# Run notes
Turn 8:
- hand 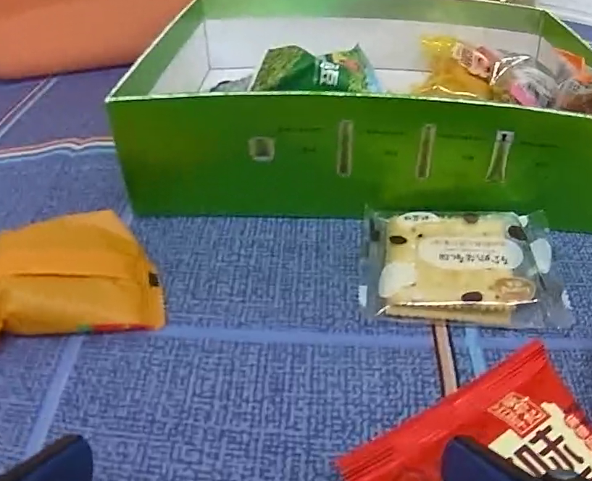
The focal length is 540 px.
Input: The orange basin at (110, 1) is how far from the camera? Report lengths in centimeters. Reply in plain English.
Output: Its depth is about 41.0 centimeters.
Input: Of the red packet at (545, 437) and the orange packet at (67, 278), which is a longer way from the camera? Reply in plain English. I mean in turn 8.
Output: The orange packet is more distant.
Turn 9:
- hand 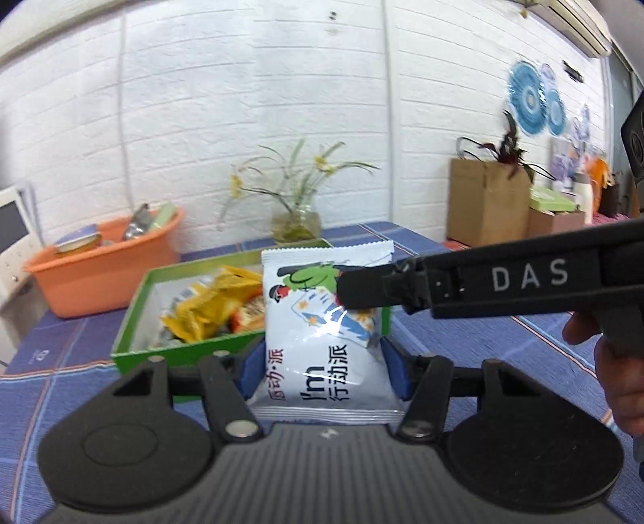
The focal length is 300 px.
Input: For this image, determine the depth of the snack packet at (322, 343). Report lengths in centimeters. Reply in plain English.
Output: Estimated at 13.6 centimeters.
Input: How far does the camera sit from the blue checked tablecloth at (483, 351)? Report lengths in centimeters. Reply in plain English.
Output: 30.4 centimeters from the camera.
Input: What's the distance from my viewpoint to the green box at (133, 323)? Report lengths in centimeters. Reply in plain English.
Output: That's 28.3 centimeters.
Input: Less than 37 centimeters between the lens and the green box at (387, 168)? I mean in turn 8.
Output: yes
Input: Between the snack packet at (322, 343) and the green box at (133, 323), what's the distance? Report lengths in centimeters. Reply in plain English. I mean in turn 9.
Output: 26.7 centimeters or so.
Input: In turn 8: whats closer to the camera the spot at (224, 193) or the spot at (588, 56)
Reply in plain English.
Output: Looks like the spot at (224, 193).
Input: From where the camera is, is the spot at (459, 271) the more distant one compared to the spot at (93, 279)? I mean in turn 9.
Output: no
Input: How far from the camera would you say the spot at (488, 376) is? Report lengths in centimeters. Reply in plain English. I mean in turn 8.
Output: About 17.8 centimeters.
